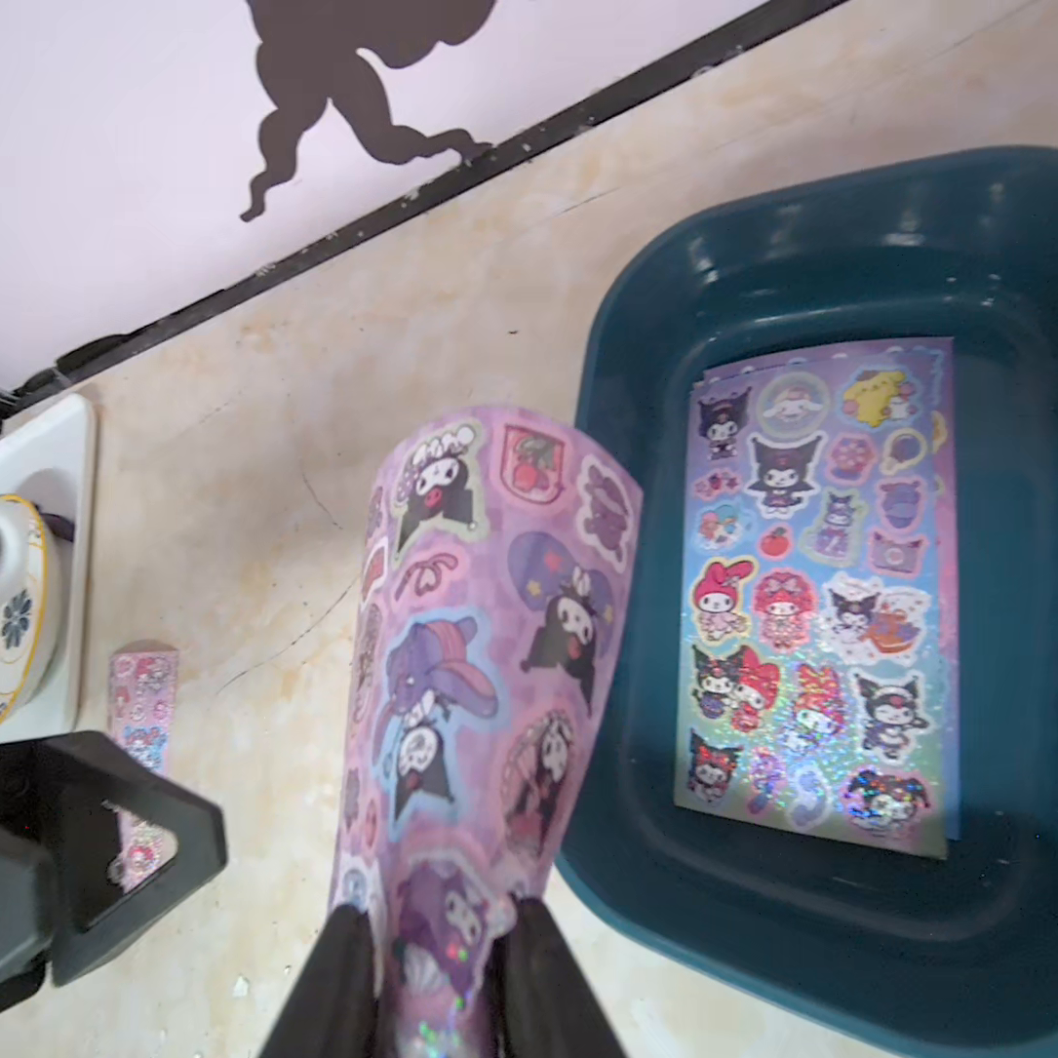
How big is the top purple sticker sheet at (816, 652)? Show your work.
Physical span ≈ 17.5 cm
Opposite edges: (815, 835), (818, 346)
Span in pixels = √((818 − 815)² + (835 − 346)²) = 489 px
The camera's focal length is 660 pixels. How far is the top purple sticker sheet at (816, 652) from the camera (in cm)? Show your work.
Distance from the camera = focal length × physical span ÷ span in pixels = 660 × 17.5 ÷ 489 = 23.6 cm
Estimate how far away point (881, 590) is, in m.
0.240
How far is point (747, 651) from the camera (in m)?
0.260
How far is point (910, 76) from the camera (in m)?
0.273
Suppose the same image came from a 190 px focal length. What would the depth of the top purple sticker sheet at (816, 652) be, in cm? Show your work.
Distance from the camera = focal length × physical span ÷ span in pixels = 190 × 17.5 ÷ 489 = 6.8 cm
